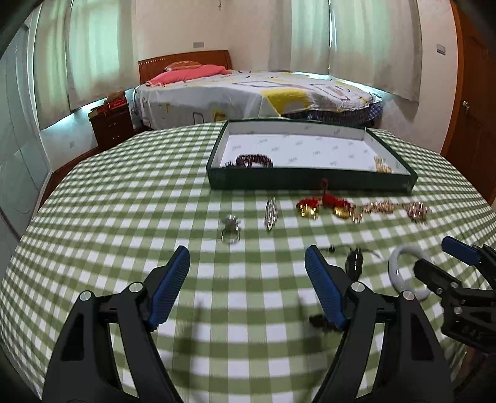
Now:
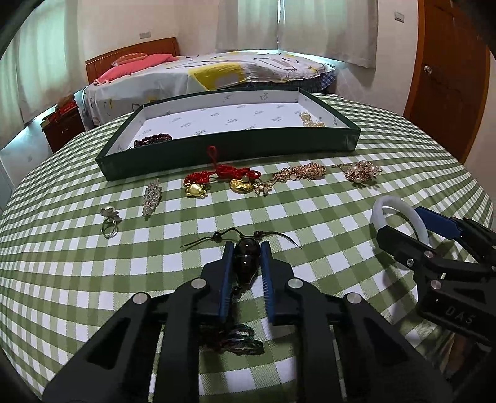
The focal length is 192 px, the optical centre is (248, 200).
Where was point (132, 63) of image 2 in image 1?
[186, 70]
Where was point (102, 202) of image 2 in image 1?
[211, 208]
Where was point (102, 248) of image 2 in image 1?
[223, 252]
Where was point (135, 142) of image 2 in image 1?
[237, 157]
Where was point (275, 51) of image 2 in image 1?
[326, 76]
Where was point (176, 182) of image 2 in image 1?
[287, 202]
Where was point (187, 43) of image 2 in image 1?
[238, 57]
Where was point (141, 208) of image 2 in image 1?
[261, 221]
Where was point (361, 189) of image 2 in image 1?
[416, 224]
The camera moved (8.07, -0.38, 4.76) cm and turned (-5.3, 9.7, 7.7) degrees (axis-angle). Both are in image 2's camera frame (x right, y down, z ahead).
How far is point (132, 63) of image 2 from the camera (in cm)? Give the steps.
Match in image 1: (186, 70)
Lens distortion: too large to triangulate
Estimated depth ≈ 134.9 cm
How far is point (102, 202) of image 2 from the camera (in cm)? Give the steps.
Match in image 1: (211, 208)
Lens distortion: too large to triangulate
Estimated depth ≈ 16.7 cm
